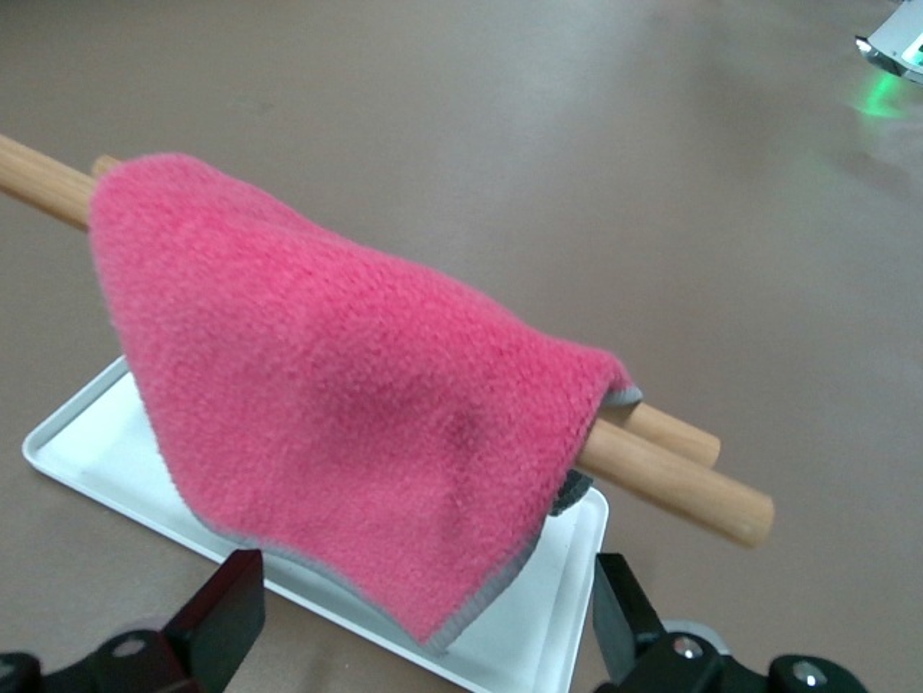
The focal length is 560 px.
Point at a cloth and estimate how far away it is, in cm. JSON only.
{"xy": [361, 404], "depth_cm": 13.8}
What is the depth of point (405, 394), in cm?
13.5
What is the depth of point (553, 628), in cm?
23.4
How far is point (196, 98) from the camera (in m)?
0.43
